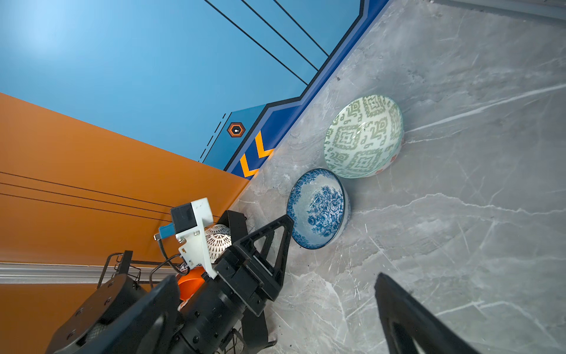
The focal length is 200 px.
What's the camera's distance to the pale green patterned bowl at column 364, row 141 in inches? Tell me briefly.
12.9 inches, roughly.
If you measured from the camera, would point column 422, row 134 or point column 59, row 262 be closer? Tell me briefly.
Point column 422, row 134 is nearer.
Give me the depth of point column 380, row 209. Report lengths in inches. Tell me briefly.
Roughly 11.3 inches.
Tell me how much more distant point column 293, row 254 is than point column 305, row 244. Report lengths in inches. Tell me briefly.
Something like 3.3 inches.
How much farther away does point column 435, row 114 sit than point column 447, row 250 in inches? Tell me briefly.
Something like 1.8 inches.
